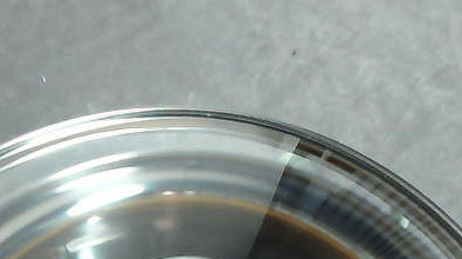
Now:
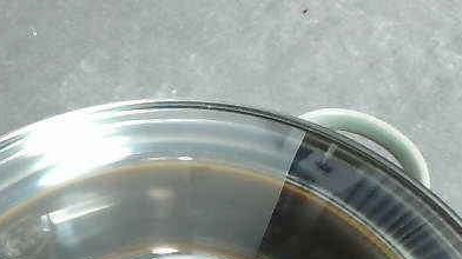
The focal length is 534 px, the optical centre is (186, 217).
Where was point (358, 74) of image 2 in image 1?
[345, 110]
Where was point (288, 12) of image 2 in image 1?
[278, 54]
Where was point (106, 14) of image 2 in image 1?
[110, 60]
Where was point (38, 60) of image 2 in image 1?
[47, 103]
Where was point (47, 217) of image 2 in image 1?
[64, 248]
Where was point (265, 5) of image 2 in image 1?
[257, 48]
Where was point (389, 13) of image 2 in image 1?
[372, 53]
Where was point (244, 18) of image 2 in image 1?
[238, 60]
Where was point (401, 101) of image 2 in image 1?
[386, 134]
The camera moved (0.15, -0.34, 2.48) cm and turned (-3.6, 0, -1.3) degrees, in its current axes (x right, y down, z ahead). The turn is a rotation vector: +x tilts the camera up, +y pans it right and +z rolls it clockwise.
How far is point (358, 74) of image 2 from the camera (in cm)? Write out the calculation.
In image 1: (345, 110)
Lens distortion: small
With the camera's turn undone = (345, 110) rotated by (3.6, 0, 1.3) degrees = (350, 78)
Shift in x = 350 − 358 = -8 px, too small to triangulate
Estimated depth ≈ 42.1 cm
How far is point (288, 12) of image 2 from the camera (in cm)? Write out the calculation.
In image 1: (278, 54)
Lens distortion: small
With the camera's turn undone = (278, 54) rotated by (3.6, 0, 1.3) degrees = (284, 19)
Shift in y = 19 − 12 = 7 px, too small to triangulate
Estimated depth ≈ 45.4 cm
